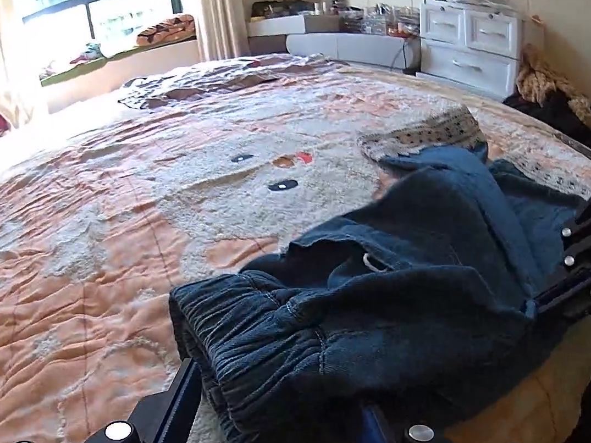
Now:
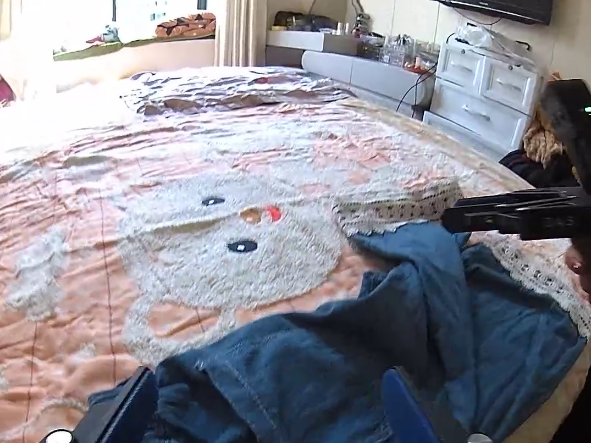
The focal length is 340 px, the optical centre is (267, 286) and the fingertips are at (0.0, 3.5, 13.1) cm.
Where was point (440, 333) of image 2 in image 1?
[493, 221]
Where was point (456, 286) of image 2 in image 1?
[491, 187]
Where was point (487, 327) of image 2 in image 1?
[530, 221]
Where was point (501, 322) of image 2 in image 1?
[541, 217]
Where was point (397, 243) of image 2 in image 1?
[425, 158]
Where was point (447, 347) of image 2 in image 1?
[502, 233]
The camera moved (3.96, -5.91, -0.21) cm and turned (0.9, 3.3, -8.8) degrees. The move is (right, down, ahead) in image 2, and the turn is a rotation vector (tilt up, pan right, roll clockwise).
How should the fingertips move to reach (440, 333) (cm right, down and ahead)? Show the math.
Same point in image 1: (493, 221)
Lens distortion: too large to triangulate
Depth by eye ≈ 24.5 cm
Right of the camera ≈ 13.8 cm
Down from the camera ≈ 3.7 cm
From the fingertips = (right, down, depth) − fingertips = (13.8, 3.7, 24.5) − (0.0, 3.5, 13.1) = (13.8, 0.2, 11.4) cm
Is that point where the fingertips would close? no
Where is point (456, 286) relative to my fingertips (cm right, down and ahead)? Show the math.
Same point in image 1: (491, 187)
Lens distortion: too large to triangulate
Depth by eye ≈ 27.7 cm
Right of the camera ≈ 17.3 cm
Down from the camera ≈ 0.0 cm
From the fingertips = (right, down, depth) − fingertips = (17.3, 0.0, 27.7) − (0.0, 3.5, 13.1) = (17.3, -3.5, 14.6) cm
Is that point where the fingertips would close? no
